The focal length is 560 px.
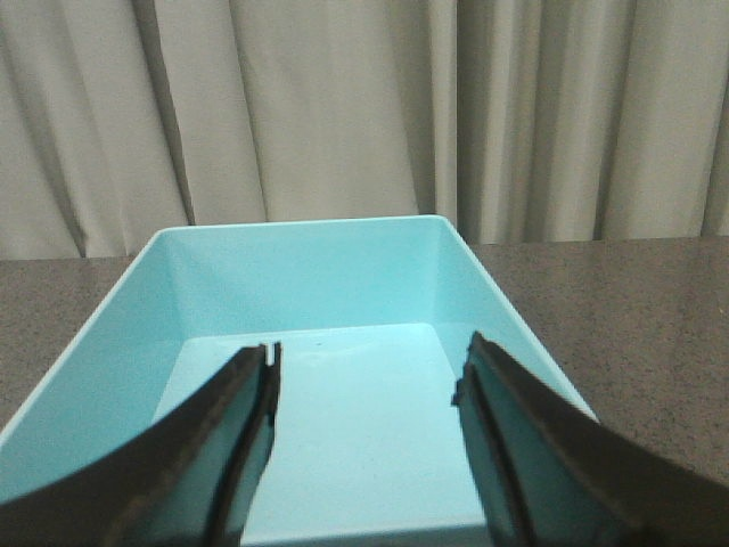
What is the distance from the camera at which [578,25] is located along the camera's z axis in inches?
24.69

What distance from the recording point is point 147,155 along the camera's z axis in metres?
0.63

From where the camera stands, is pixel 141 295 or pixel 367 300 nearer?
pixel 141 295

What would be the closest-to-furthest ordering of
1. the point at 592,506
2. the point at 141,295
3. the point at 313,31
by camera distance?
the point at 592,506, the point at 141,295, the point at 313,31

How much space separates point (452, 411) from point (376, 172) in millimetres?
334

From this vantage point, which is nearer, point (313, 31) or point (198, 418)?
point (198, 418)

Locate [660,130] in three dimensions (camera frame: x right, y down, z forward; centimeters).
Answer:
(34.7, -13.9, 66.3)

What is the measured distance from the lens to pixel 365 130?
2.065 feet

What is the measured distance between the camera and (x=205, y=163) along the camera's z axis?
0.62 metres

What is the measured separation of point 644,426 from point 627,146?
1.368 ft

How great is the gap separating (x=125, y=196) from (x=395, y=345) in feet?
1.23

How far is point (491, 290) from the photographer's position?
344mm

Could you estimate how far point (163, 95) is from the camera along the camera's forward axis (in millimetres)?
625

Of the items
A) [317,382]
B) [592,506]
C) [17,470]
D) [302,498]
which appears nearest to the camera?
[592,506]

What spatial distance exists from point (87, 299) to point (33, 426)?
1.189ft

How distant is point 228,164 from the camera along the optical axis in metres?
0.63

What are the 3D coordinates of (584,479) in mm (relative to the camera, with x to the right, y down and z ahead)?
(26, 28, 67)

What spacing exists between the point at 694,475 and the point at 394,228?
0.41 meters

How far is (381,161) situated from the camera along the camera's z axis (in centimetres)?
64.6

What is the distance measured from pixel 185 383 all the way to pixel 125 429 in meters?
0.09

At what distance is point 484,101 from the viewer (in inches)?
25.93

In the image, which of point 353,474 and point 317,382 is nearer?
point 353,474

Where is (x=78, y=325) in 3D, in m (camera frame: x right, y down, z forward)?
(-0.269, 0.072, 0.527)
